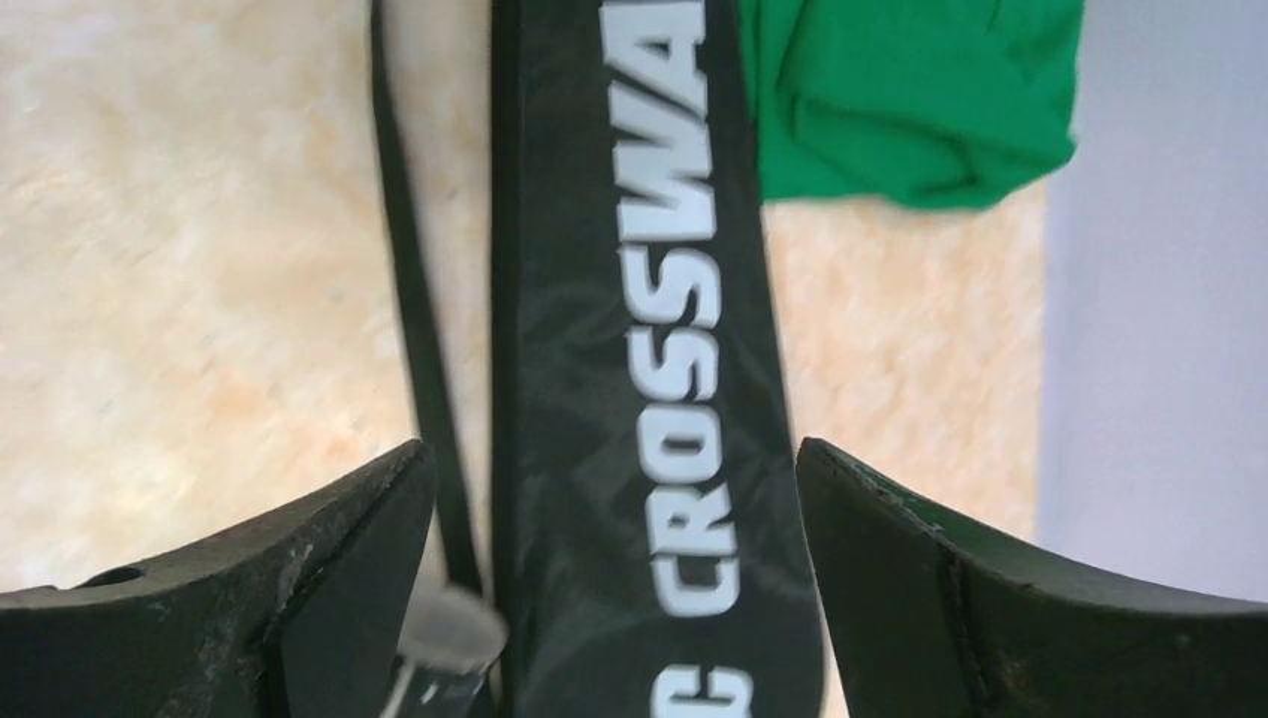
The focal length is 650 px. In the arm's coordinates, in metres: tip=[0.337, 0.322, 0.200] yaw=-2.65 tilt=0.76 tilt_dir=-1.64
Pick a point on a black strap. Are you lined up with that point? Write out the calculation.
Black strap: pixel (429, 380)
Spot straight below the gripper: (448, 321)
Offset right in the picture ≈ -0.010 m
Offset up in the picture ≈ -0.027 m
Picture right, in the arm's axes = (cos(yaw), sin(yaw)) = (cos(-2.65), sin(-2.65)) = (-0.882, -0.472)
Picture up, in the arm's axes = (-sin(yaw), cos(yaw)) = (0.472, -0.882)
Move = offset right × picture right + offset up × picture up = -0.010 × (-0.882, -0.472) + (-0.027) × (0.472, -0.882) = (-0.004, 0.029) m
Goal = tip + move = (0.337, 0.322) + (-0.004, 0.029) = (0.333, 0.351) m
Length of the move = √((-0.004)² + 0.029²) = 0.029 m
Lined up (within 0.02 m)? 0.029 ≥ 0.02, so no
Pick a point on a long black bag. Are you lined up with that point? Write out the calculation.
Long black bag: pixel (658, 602)
Spot straight below the gripper: (448, 321)
Offset right in the picture ≈ 0.102 m
Offset up in the picture ≈ -0.167 m
Picture right, in the arm's axes = (cos(yaw), sin(yaw)) = (cos(-2.65), sin(-2.65)) = (-0.882, -0.472)
Picture up, in the arm's axes = (-sin(yaw), cos(yaw)) = (0.472, -0.882)
Move = offset right × picture right + offset up × picture up = 0.102 × (-0.882, -0.472) + (-0.167) × (0.472, -0.882) = (-0.169, 0.099) m
Goal = tip + move = (0.337, 0.322) + (-0.169, 0.099) = (0.168, 0.421) m
Length of the move = √((-0.169)² + 0.099²) = 0.196 m
Lined up (within 0.02 m)? 0.196 ≥ 0.02, so no
